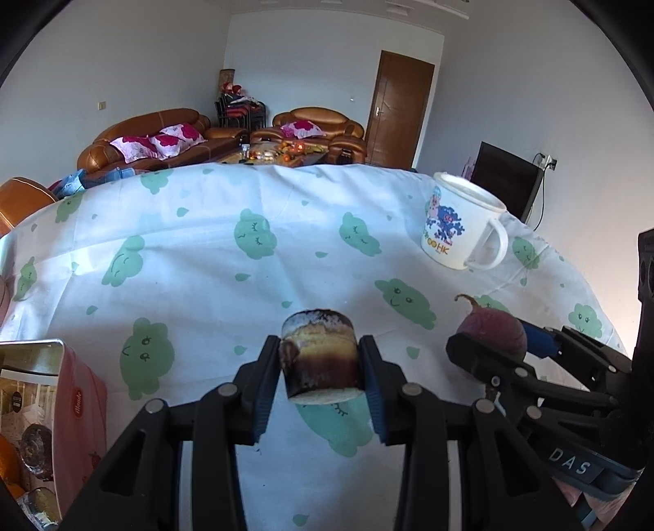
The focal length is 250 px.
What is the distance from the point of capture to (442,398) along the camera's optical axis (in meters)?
0.14

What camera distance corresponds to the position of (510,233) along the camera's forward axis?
0.31 m

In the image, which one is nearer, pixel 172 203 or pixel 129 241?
pixel 129 241

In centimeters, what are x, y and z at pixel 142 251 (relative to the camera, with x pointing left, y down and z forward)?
(18.3, -2.9, 20.8)

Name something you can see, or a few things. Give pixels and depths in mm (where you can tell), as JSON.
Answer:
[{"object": "open pink tin", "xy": [78, 392]}, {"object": "short brown banana chunk", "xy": [319, 355], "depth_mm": 98}, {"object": "white tablecloth", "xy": [286, 253], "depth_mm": 249}]

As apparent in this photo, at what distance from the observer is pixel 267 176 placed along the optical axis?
0.28 m

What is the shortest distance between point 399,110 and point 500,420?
429.5 centimetres

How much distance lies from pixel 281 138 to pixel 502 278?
311.9 cm

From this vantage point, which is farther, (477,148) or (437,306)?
(477,148)

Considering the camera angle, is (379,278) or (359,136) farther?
(359,136)

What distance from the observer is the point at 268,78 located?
9.820 ft

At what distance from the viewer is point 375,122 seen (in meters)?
3.34

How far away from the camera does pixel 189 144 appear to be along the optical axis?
211.8cm

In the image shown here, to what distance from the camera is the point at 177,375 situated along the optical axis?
5.22 inches

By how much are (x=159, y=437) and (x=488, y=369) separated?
0.13 metres

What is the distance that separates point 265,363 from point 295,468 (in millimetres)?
69

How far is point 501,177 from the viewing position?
1.17 m

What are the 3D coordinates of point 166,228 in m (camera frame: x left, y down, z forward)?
(0.166, -0.056, 0.229)
